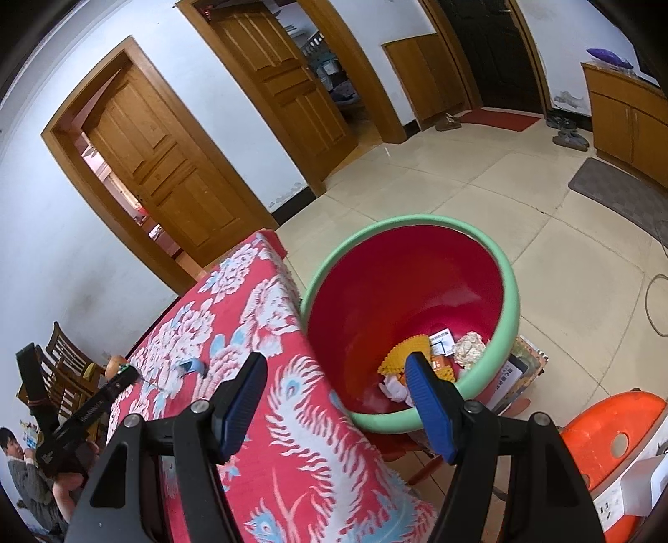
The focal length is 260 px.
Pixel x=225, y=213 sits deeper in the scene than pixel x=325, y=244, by 0.48 metres.
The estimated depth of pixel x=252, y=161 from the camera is 1.54 metres.
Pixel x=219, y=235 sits 2.03 metres from the camera.
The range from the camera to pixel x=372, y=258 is 0.34 metres.
